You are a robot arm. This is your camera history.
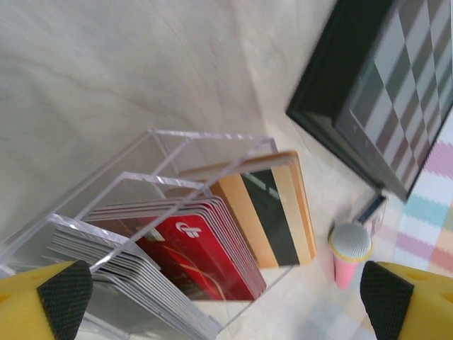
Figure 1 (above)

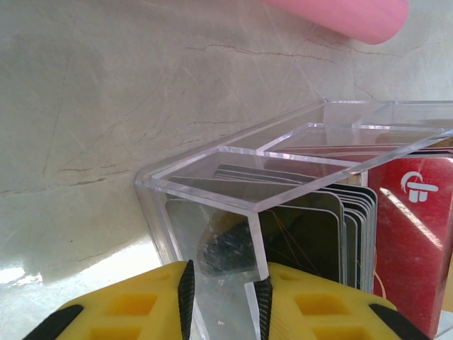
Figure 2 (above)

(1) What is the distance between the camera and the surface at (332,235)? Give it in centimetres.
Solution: Approximately 8cm
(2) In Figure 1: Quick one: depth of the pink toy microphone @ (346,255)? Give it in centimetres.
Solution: Approximately 35cm
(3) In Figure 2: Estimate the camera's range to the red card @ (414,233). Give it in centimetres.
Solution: Approximately 9cm
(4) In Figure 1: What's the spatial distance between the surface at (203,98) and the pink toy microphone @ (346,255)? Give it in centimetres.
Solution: Approximately 30cm
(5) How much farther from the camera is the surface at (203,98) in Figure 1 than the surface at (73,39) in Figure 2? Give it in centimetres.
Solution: 8cm
